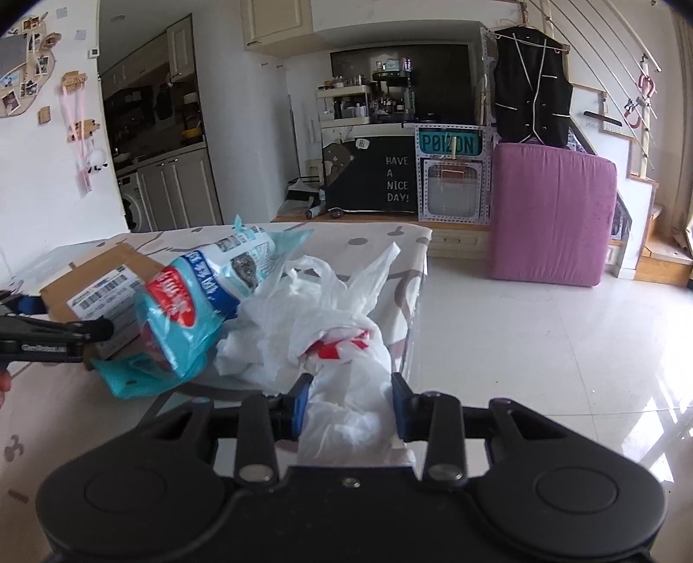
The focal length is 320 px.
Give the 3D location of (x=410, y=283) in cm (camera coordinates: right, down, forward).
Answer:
(5.3, -1.6, 29.8)

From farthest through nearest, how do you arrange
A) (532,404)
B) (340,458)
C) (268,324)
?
(532,404) > (268,324) > (340,458)

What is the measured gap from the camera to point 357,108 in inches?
68.10

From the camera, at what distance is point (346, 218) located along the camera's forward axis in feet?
6.746

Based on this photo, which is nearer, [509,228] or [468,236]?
[509,228]

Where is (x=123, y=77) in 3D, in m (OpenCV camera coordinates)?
(-2.081, -2.015, 1.790)

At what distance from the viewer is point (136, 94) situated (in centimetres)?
208.5

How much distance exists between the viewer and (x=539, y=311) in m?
1.445

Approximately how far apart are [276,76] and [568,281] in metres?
2.372

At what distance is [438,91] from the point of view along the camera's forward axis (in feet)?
5.821

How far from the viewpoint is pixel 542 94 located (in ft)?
3.996

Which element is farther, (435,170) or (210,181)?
(210,181)

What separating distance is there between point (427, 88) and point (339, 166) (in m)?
0.828

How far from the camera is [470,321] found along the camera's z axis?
56.88 inches

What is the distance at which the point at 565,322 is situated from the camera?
134.7 cm

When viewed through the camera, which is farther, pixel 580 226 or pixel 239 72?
pixel 239 72

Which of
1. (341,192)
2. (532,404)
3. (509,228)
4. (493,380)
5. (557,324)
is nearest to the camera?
(532,404)

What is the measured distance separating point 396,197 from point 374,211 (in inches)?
6.95

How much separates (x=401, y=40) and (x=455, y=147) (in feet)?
3.066

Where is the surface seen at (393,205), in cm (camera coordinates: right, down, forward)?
(25.1, -59.9, 195.0)

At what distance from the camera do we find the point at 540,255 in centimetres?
154.7

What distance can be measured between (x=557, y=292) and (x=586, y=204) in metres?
0.527

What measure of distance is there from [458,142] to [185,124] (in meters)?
2.033
